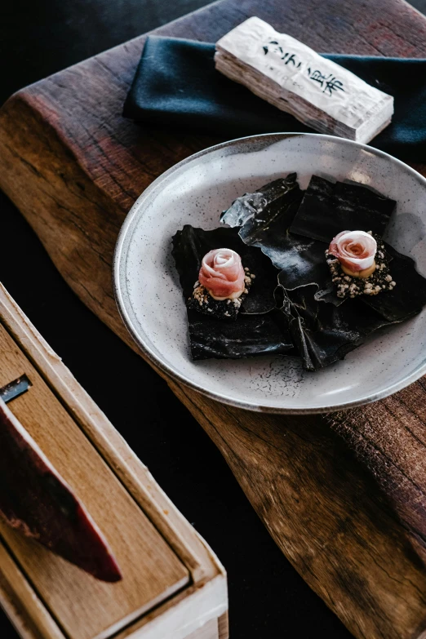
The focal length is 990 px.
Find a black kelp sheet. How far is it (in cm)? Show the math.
Location: (254, 308)
Edge pixels: (188, 224), (259, 353)
Size in pixels = √((259 − 188)² + (353 − 224)²) = 147 px
Physical size ≈ 10.5 cm
Distance from the camera = focal length × physical size / size in pixels = 990 × 10.5 / 147 = 70.7 cm
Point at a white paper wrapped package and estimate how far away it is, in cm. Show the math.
Location: (303, 82)
Edge pixels: (221, 37), (386, 126)
Size in pixels = √((386 − 221)² + (126 − 37)²) = 187 px
Physical size ≈ 15.3 cm
Distance from the camera = focal length × physical size / size in pixels = 990 × 15.3 / 187 = 81.0 cm
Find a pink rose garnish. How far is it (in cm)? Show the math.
Location: (222, 274)
Edge pixels: (215, 249), (230, 299)
Size in pixels = √((230 − 215)² + (299 − 249)²) = 52 px
Physical size ≈ 3.7 cm
Distance from the camera = focal length × physical size / size in pixels = 990 × 3.7 / 52 = 70.4 cm
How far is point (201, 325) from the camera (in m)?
0.704
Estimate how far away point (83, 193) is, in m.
0.833
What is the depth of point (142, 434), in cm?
81.1
